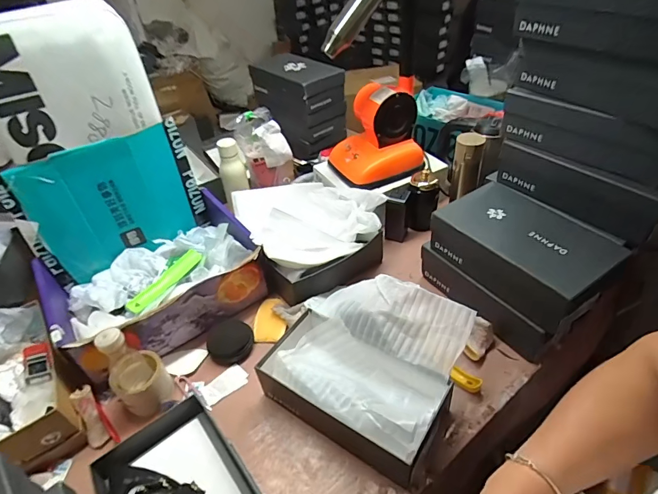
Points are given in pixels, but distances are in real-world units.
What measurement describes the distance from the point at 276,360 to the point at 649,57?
744 millimetres

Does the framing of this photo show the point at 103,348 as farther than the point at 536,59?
No

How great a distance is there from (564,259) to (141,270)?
33.45 inches

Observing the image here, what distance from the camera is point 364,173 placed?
1.030 metres

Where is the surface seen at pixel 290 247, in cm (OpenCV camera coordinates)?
(-8.8, 0.2, 94.3)

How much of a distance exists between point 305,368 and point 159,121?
1.956ft

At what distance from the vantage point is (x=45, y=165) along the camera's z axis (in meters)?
0.781

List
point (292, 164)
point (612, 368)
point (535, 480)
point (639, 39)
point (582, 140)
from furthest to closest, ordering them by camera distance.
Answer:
point (292, 164), point (582, 140), point (639, 39), point (612, 368), point (535, 480)

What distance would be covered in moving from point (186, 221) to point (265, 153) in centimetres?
26.4

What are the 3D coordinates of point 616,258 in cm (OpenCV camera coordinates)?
(47.8, 2.0, 68.4)

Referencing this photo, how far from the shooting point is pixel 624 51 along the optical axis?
0.628 meters

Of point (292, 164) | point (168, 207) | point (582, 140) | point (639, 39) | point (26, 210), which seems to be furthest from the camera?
point (292, 164)

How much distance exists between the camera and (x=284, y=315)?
860 millimetres

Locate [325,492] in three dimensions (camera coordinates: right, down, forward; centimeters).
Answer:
(-0.6, 37.6, 63.1)

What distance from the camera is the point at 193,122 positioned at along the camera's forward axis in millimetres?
2726

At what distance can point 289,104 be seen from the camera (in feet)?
4.145

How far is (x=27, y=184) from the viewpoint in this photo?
78.9cm

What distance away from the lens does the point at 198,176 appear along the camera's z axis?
1.286 metres

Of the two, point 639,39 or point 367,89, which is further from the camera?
point 367,89

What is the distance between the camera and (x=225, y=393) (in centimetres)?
76.1

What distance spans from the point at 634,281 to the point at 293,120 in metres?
0.955

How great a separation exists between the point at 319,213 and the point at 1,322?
2.179 feet
